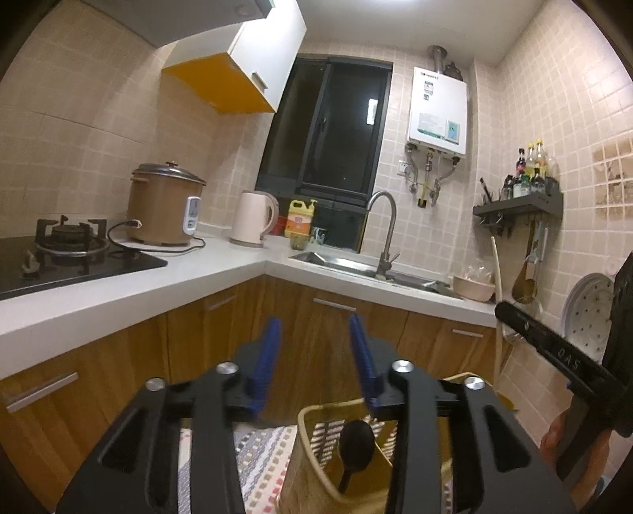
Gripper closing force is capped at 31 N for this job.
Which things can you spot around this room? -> Gas stove, cooker, kettle, sink, faucet, water heater, bottles, basket, black spoon
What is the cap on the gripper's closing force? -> The closing force is capped at 31 N.
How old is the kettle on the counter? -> Can't tell from the photo
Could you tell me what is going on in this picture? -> A gripper with dark jaws and blue tips is held over a basket with a black spoon in it, in a tiled kitchen with wooden cabinets and a white counter.
What's the depth to the woven beige basket at (307, 419)? -> 12.4 cm
